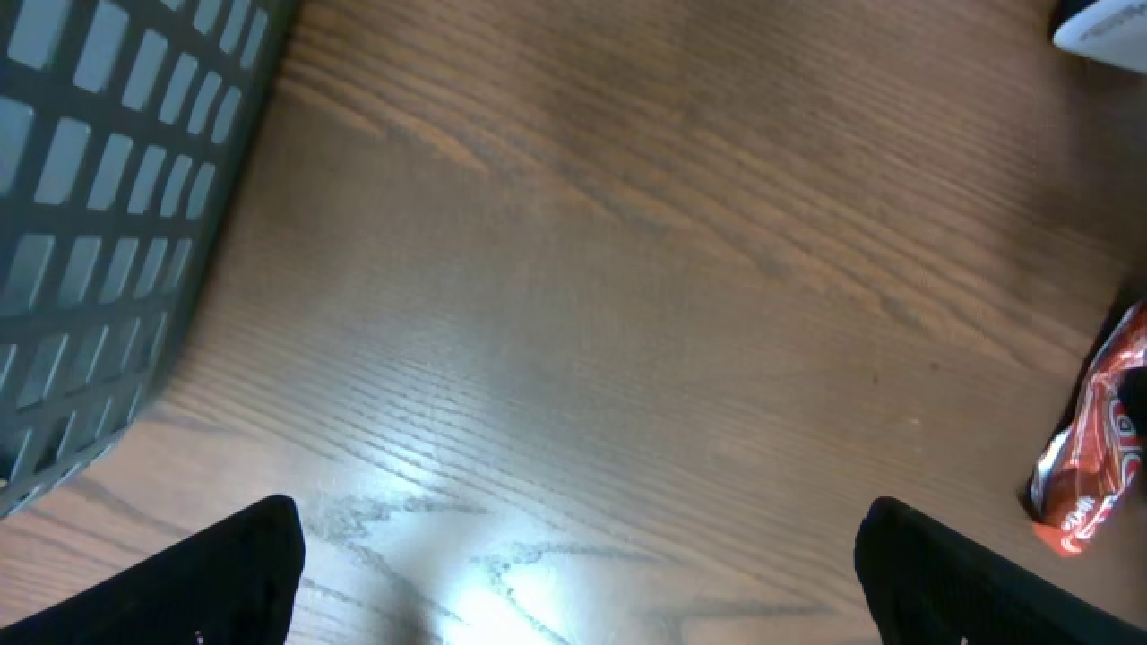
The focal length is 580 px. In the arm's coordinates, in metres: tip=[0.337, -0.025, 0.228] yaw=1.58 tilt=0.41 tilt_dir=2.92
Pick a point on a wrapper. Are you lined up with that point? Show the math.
Wrapper: at (1085, 472)
Spot straight below the gripper: (532, 358)
Offset right in the picture ~ 0.340 m
Offset up in the picture ~ -0.069 m
Picture right, in the arm's axes = (cos(yaw), sin(yaw)) = (cos(1.58), sin(1.58)) = (-0.009, 1.000)
Picture up, in the arm's axes = (-sin(yaw), cos(yaw)) = (-1.000, -0.009)
Move = offset right * picture right + offset up * picture up = 0.340 * (-0.009, 1.000) + (-0.069) * (-1.000, -0.009) = (0.066, 0.341) m
Goal = tip + move = (0.337, -0.025) + (0.066, 0.341) = (0.403, 0.316) m
Length of the move = sqrt(0.066**2 + 0.341**2) = 0.347 m
Lined up (within 0.02 m)? 0.347 >= 0.02, so no
